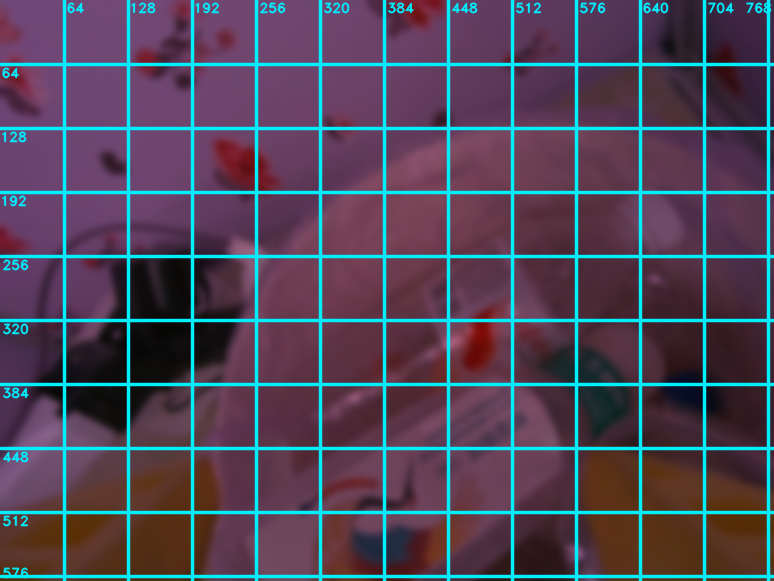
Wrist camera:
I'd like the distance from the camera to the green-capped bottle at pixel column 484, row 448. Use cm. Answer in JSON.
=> {"estimate_cm": 17.5}
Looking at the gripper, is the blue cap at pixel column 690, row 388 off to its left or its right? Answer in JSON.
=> {"estimate": "right"}
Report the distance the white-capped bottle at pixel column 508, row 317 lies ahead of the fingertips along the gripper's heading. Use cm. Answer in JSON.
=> {"estimate_cm": 12.4}
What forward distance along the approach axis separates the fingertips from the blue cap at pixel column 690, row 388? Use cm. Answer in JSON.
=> {"estimate_cm": 13.9}
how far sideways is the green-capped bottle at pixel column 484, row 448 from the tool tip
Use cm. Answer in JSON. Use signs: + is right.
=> {"right_cm": 3.3}
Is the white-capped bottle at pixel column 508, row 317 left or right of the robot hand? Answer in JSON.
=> {"estimate": "right"}
